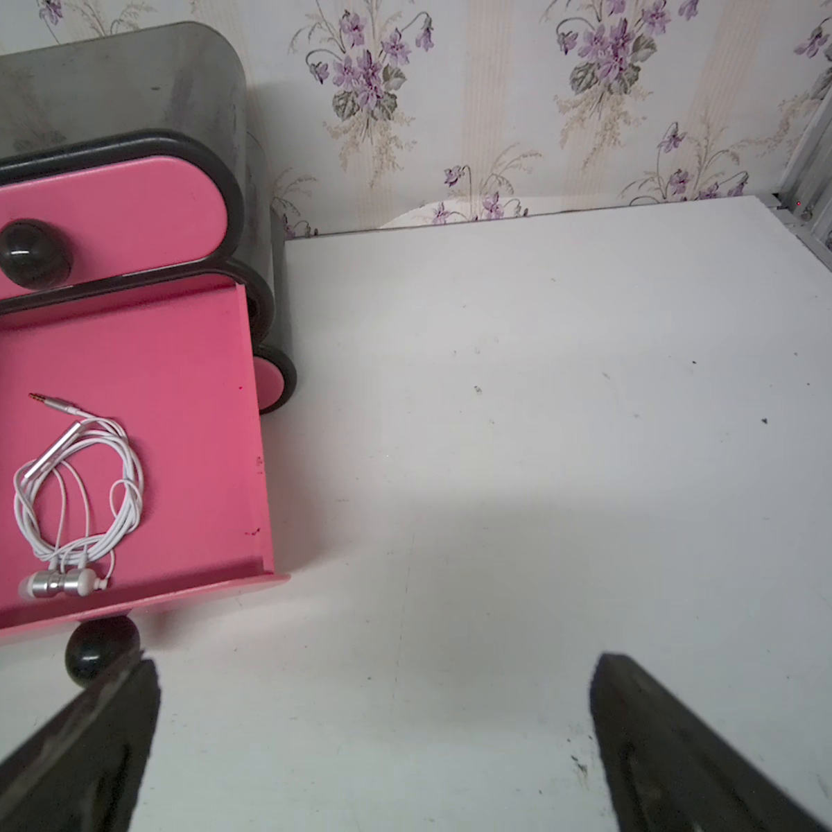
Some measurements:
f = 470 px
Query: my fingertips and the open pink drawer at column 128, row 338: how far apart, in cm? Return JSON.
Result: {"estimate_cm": 26.0}
